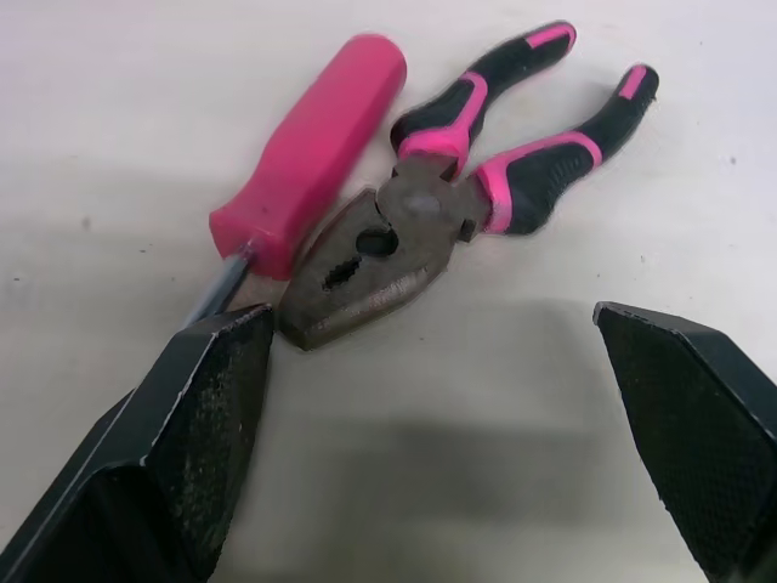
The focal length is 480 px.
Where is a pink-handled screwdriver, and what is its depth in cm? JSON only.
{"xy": [260, 230], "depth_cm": 9.9}
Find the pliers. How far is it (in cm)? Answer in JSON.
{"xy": [379, 254], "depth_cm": 10.2}
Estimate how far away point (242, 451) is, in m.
0.078
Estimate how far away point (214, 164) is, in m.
0.129
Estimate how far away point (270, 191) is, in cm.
10.4
